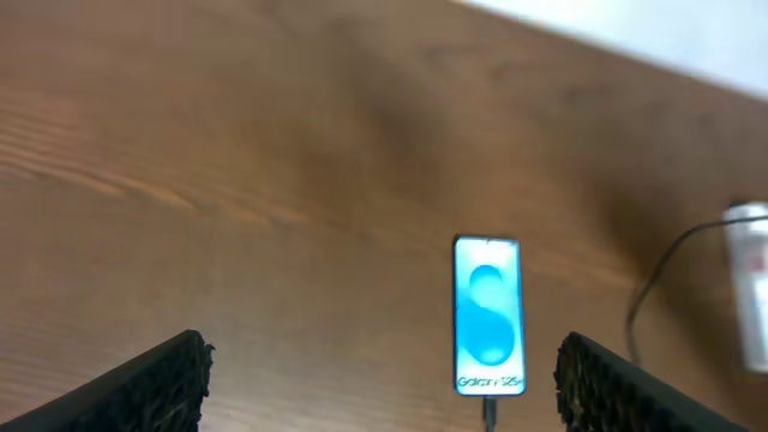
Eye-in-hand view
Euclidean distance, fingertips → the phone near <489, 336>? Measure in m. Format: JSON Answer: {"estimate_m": 0.331}
